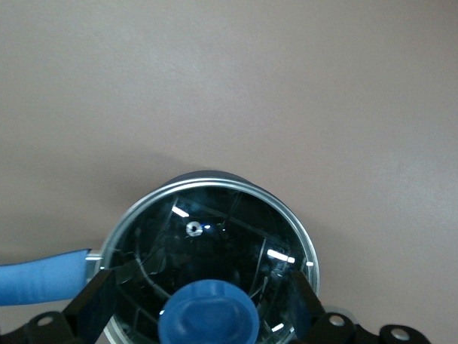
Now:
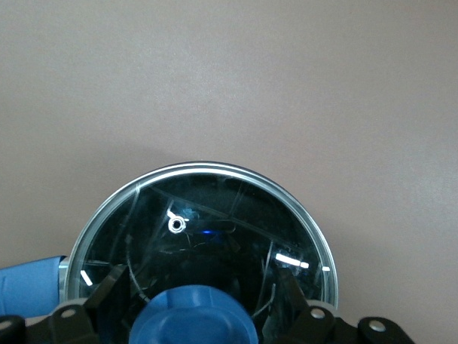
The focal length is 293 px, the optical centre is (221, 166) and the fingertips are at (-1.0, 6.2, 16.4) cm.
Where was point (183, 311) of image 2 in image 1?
[202, 299]
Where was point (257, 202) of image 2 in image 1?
[255, 208]
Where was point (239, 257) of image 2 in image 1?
[238, 252]
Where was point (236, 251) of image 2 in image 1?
[235, 247]
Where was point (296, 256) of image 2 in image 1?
[284, 252]
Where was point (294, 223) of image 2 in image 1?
[285, 226]
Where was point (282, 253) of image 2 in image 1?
[273, 249]
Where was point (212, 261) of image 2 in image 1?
[215, 254]
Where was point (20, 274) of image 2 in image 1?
[56, 264]
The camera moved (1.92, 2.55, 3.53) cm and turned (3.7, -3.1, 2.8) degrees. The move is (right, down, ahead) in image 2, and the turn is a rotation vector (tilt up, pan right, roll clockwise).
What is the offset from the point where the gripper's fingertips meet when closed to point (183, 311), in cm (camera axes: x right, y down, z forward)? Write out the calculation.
Same point in image 1: (202, 299)
Lens distortion: small
Without the rotation = (202, 299) rotated by (-3.7, 3.1, -2.8) degrees = (225, 323)
Disparity in x = 225 − 183 = 42 px
Pixels from centre = 225 − 221 = 4 px
Depth = (focal length × move right − pixels from centre × move ahead) ÷ disparity = (293 × 1.92 − 4 × 3.53) ÷ 42 = (562.56 − 14.12) ÷ 42 = 548.44 ÷ 42 = 13.1 cm
Right of the camera = (x − centre x) × depth ÷ focal length = (183 − 221) × 13.1 ÷ 293 = -1.7 cm
Down from the camera = (y − centre y) × depth ÷ focal length = (311 − 166) × 13.1 ÷ 293 = 6.5 cm
Offset = (right, down, depth) − fingertips = (-1.7, 6.5, 13.1) − (-1.0, 6.2, 16.4) = (-0.7, 0.3, -3.3) cm
Between the fingers? maybe
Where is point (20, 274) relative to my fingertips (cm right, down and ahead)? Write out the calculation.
Same point in image 1: (56, 264)
Lens distortion: small
Without the rotation = (56, 264) rotated by (-3.7, 3.1, -2.8) degrees = (78, 290)
Disparity in x = 78 − 20 = 58 px
Pixels from centre = 78 − 221 = -143 px
Depth = (focal length × move right − pixels from centre × move ahead) ÷ disparity = (293 × 1.92 − (-143) × 3.53) ÷ 58 = (562.56 − (-504.79)) ÷ 58 = 1067.35 ÷ 58 = 18.4 cm
Right of the camera ≈ -12.8 cm
Down from the camera ≈ 6.9 cm
Offset = (right, down, depth) − fingertips = (-12.8, 6.9, 18.4) − (-1.0, 6.2, 16.4) = (-11.8, 0.7, 2.0) cm
Between the fingers? no
